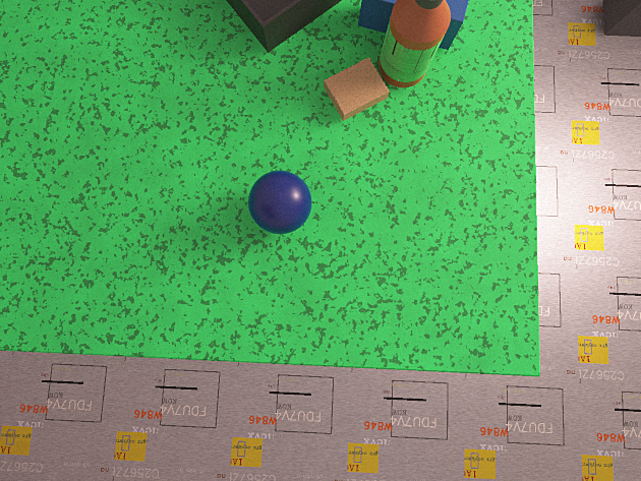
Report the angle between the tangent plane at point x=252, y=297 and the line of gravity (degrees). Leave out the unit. 90
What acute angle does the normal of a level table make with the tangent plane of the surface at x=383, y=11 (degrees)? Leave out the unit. 0
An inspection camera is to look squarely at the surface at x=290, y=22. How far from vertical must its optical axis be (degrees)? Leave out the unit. 90
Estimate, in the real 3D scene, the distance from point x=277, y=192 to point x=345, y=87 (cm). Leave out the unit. 17.5
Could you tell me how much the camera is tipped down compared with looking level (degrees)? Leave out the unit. 83
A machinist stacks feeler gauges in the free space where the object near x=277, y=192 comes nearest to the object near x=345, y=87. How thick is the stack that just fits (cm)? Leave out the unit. 10.1
